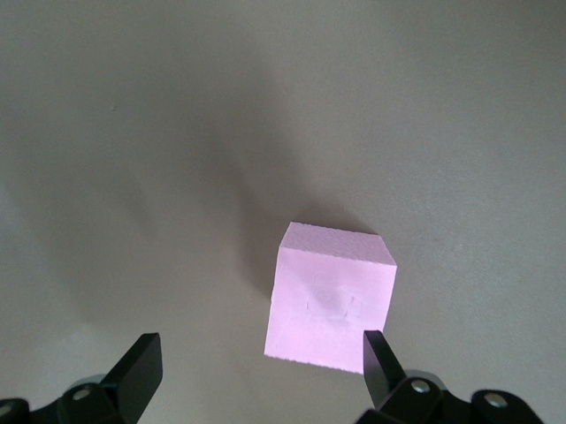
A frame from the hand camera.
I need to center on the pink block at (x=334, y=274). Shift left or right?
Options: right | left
right
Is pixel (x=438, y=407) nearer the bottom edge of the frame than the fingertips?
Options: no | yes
yes
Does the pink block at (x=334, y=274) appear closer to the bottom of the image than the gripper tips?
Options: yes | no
no
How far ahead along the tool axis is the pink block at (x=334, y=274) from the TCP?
9 mm
